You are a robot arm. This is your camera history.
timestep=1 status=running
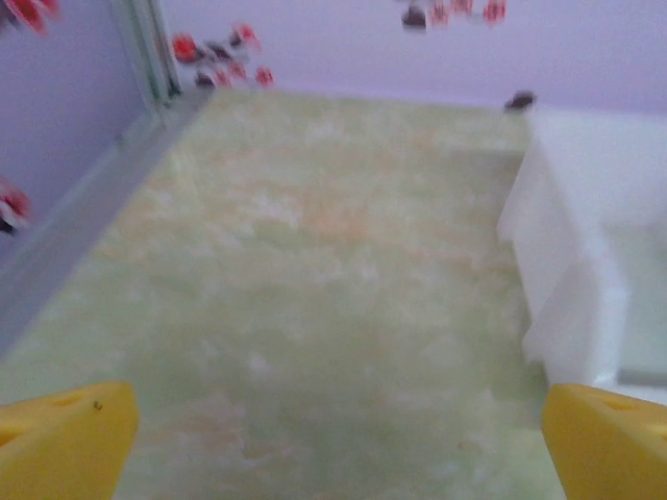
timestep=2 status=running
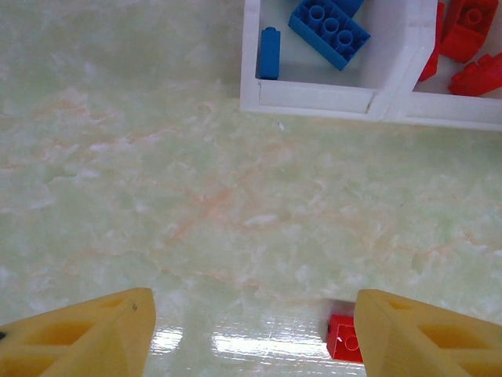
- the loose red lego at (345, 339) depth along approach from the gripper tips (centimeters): 10.0
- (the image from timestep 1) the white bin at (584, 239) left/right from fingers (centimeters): right: 10.0
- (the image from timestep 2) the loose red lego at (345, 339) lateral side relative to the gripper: right
